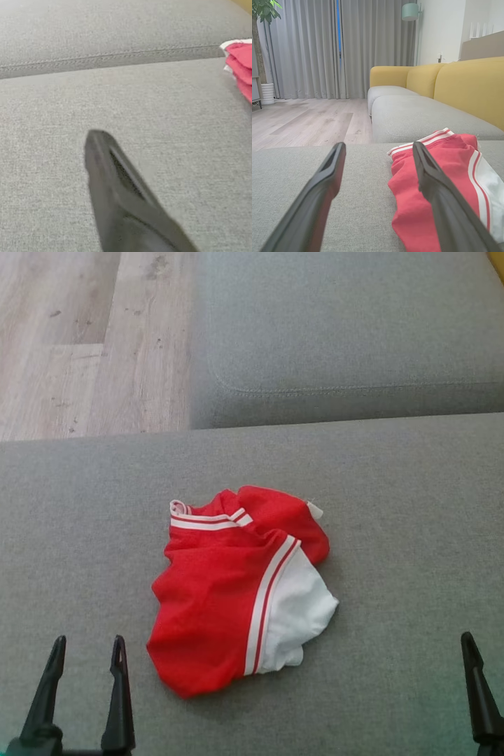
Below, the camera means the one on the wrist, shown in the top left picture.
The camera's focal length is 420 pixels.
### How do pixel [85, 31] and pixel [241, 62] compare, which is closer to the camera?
pixel [241, 62]

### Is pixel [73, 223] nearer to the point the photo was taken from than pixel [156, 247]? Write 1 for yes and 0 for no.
0

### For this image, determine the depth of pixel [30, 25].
approximately 27.8 inches

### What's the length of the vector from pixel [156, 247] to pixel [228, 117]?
approximately 11.8 inches

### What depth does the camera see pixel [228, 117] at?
approximately 14.4 inches

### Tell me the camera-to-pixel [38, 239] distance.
approximately 9.6 inches

